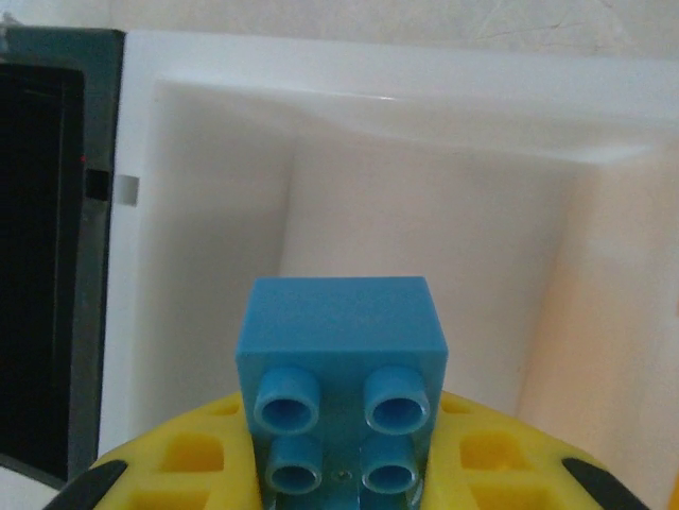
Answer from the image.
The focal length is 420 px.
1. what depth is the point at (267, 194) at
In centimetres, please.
~15.8 centimetres.
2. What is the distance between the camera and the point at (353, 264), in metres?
~0.161 metres.
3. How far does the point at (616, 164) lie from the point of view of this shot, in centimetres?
~12.8 centimetres.
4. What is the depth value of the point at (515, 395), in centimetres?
~14.9 centimetres.
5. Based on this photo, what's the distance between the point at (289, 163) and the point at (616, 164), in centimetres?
~11.1 centimetres.
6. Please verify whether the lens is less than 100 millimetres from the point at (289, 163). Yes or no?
No.
